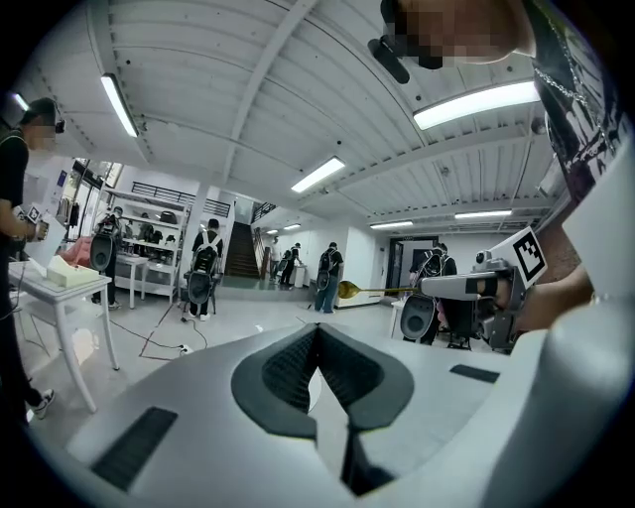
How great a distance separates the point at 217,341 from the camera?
1.542 metres

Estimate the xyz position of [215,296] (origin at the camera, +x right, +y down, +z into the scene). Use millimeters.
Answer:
(-2385, 1039, 3148)

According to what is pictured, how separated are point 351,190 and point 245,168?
7.787ft

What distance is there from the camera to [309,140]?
1.916 m

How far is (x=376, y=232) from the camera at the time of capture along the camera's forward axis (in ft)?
16.787

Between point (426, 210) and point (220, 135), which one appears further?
point (426, 210)

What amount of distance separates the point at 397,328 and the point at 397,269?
3.489 meters

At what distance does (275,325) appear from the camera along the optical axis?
8.095ft

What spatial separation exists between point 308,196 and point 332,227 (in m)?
1.383

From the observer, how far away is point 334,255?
12.548 ft

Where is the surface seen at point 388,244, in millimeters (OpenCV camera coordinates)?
(2946, -342, 5664)

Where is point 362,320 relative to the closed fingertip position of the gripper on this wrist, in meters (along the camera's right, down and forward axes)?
(1.146, 1.602, 3.260)

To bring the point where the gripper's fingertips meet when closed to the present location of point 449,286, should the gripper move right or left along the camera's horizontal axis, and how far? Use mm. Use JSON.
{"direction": "right", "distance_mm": 169}

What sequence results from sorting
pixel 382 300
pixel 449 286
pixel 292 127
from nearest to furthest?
pixel 449 286 < pixel 292 127 < pixel 382 300

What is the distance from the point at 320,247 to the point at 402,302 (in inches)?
129.77

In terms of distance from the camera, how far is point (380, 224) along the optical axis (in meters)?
3.941

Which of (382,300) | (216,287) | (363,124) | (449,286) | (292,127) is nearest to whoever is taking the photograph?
(449,286)

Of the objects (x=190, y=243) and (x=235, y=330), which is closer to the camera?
(x=235, y=330)

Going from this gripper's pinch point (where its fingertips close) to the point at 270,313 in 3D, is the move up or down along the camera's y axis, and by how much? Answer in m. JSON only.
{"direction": "down", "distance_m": 1.251}

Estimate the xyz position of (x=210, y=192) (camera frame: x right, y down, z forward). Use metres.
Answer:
(-5.641, -3.260, 6.845)

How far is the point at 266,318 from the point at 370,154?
134.28 inches

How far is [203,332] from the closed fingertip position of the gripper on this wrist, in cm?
240.0

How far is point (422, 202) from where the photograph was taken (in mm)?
3061

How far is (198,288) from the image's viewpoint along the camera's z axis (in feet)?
6.128

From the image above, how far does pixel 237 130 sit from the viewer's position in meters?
1.521

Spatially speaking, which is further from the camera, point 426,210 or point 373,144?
point 426,210

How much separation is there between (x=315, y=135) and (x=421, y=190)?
2350 mm
